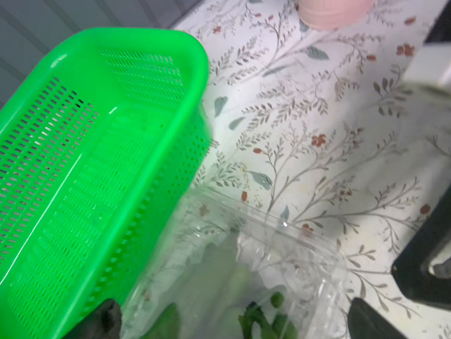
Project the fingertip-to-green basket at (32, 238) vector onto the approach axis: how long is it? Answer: Roughly 0.190 m
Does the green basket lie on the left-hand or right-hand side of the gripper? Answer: Left
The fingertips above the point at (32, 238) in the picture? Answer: No
